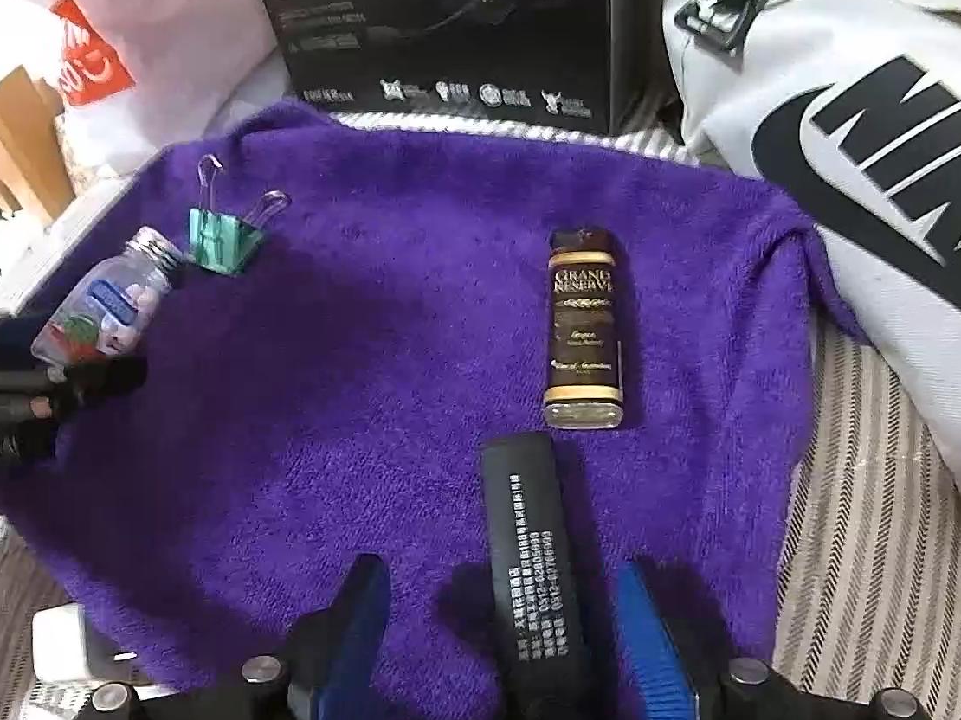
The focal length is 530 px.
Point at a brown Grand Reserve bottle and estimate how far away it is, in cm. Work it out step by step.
Location: (583, 328)
Opposite edges: (549, 330), (616, 330)
Size in pixels = 616 - 549 = 67 px
Actual size ~ 2.1 cm
Depth = focal length * actual size / size in pixels = 530 * 2.1 / 67 = 16.6 cm
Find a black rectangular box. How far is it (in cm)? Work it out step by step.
Location: (542, 588)
Opposite edges: (495, 598), (576, 584)
Size in pixels = sqrt((576 - 495)**2 + (598 - 584)**2) = 82 px
Actual size ~ 2.0 cm
Depth = focal length * actual size / size in pixels = 530 * 2.0 / 82 = 12.9 cm
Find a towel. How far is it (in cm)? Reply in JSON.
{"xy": [364, 363], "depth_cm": 17.7}
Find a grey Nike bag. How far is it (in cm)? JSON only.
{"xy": [927, 233], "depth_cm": 10.5}
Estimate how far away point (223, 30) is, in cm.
22.5
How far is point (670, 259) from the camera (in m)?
0.175
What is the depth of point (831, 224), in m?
0.139
